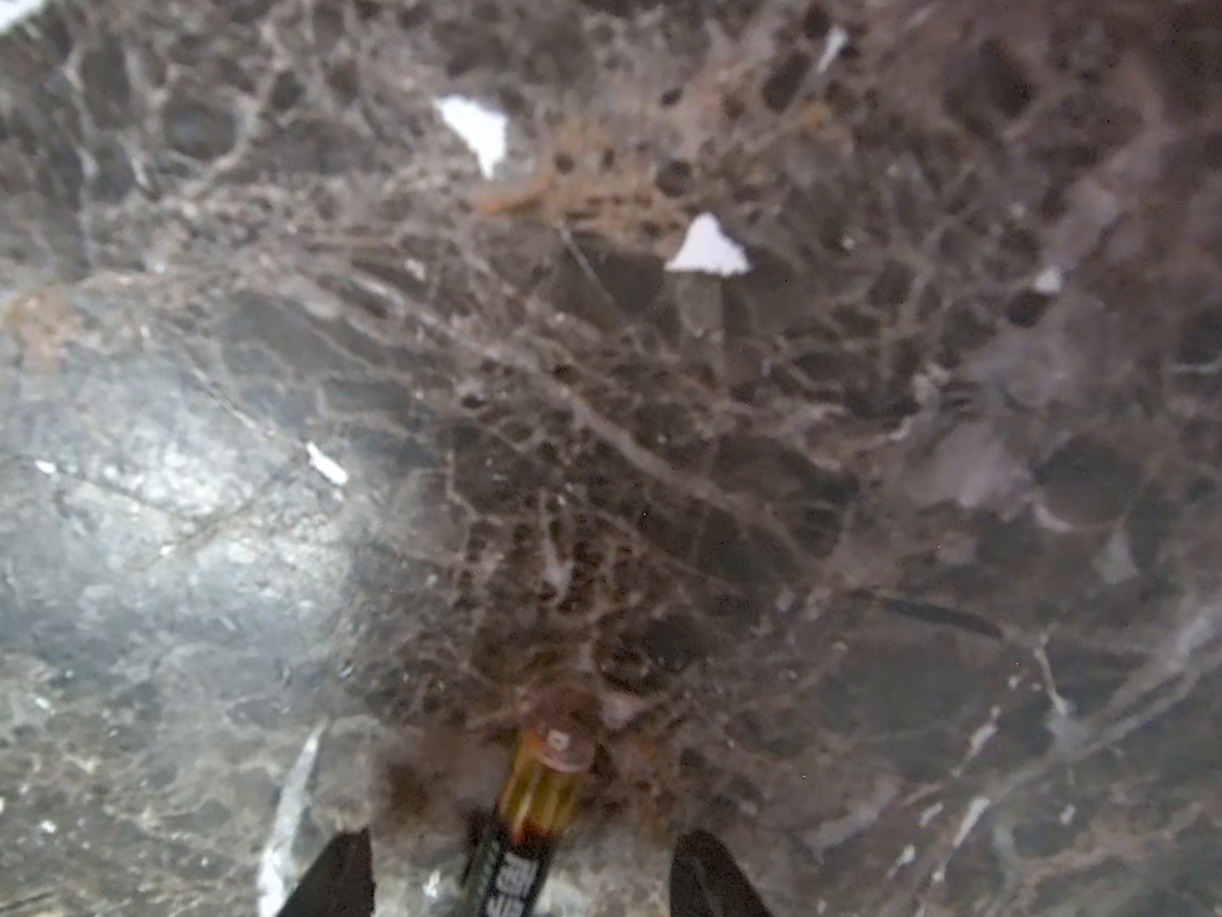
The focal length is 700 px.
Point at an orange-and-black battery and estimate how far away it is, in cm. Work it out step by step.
Pixel: (556, 753)
Edge pixels: (473, 850), (544, 878)
Apparent span = √((544 - 473)² + (878 - 850)²) = 76 px
Actual span ≈ 1.1 cm
Distance = focal length · actual span / apparent span = 700 · 1.1 / 76 = 10.1 cm
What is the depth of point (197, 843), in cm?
10.4
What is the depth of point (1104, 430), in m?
0.083
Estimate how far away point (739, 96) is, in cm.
7.4
